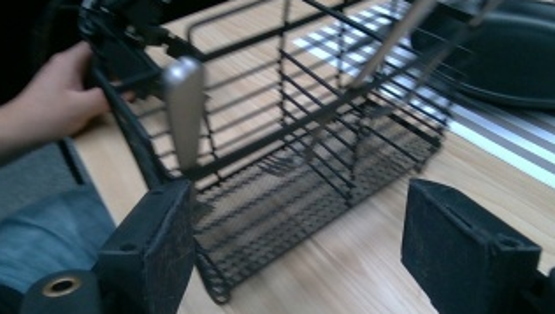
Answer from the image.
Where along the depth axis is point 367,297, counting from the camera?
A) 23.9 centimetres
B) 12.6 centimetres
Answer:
A) 23.9 centimetres
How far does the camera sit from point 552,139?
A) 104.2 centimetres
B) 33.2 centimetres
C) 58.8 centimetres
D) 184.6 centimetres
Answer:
B) 33.2 centimetres
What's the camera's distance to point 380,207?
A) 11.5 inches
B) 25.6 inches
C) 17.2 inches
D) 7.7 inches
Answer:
A) 11.5 inches
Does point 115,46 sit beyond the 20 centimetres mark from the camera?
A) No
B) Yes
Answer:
B) Yes
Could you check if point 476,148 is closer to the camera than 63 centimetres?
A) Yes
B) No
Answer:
A) Yes
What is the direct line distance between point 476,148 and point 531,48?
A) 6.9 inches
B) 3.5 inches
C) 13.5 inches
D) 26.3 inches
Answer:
A) 6.9 inches
